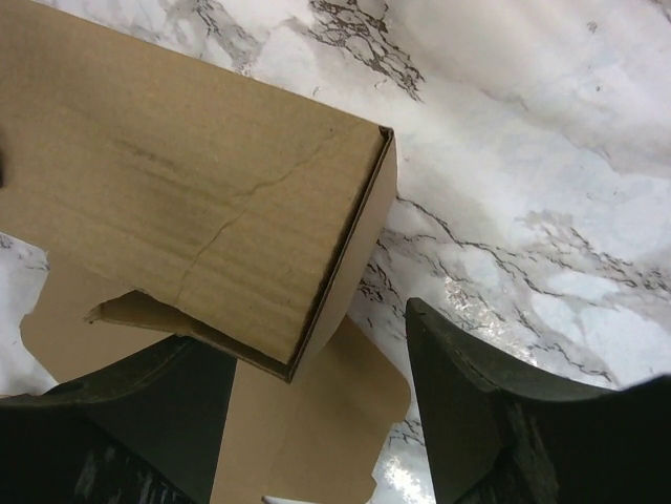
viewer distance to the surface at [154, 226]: 9.8cm
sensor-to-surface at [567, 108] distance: 18.2cm
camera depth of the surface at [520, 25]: 18.4cm
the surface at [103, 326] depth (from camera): 20.6cm
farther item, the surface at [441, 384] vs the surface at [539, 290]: The surface at [539, 290]
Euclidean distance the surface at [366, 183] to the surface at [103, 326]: 17.9cm
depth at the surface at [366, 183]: 9.0cm
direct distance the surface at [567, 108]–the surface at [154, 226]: 17.8cm
